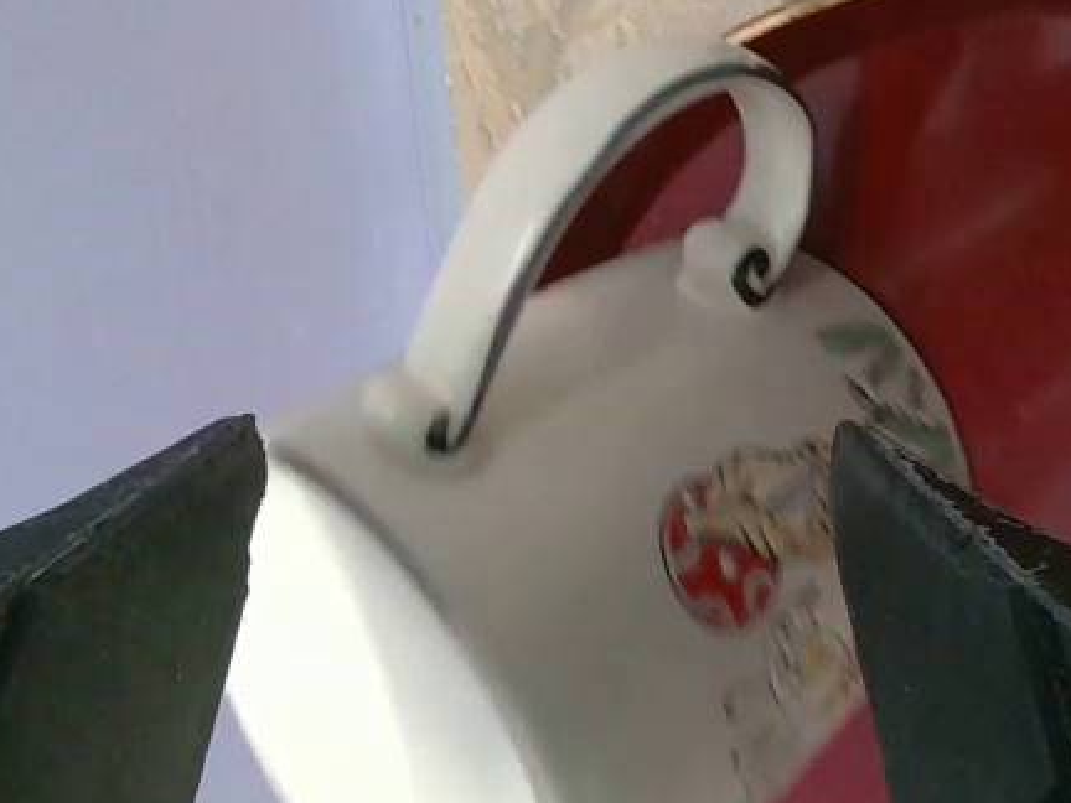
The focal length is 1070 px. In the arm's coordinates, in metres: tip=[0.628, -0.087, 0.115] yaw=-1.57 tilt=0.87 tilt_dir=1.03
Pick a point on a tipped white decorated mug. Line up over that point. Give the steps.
Tipped white decorated mug: pixel (630, 551)
Spot straight below the gripper: (547, 451)
Gap right in the picture ≈ 0.013 m
Gap up in the picture ≈ -0.011 m
Picture right, in the arm's axes = (cos(yaw), sin(yaw)) = (cos(-1.57), sin(-1.57)) = (0.001, -1.000)
Picture up, in the arm's axes = (-sin(yaw), cos(yaw)) = (1.000, 0.001)
Move = gap right × picture right + gap up × picture up = 0.013 × (0.001, -1.000) + (-0.011) × (1.000, 0.001) = (-0.011, -0.013) m
Target = tip + move = (0.628, -0.087) + (-0.011, -0.013) = (0.617, -0.100) m
Distance to move = √((-0.011)² + (-0.013)²) = 0.017 m
Lined up already (within 0.02 m)? 0.017 < 0.02, so yes
